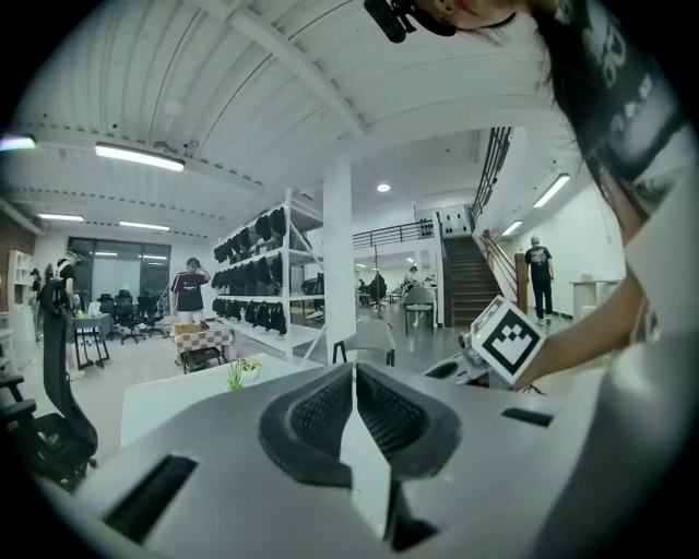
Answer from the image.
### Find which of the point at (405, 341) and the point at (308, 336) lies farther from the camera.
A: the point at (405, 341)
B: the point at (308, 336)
A

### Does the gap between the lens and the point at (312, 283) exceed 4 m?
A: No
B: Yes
A

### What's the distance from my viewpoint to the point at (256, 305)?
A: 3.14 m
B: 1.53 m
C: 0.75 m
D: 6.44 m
B

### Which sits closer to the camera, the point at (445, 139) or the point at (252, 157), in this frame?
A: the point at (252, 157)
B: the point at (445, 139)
A

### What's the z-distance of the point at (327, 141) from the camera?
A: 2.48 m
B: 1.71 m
B

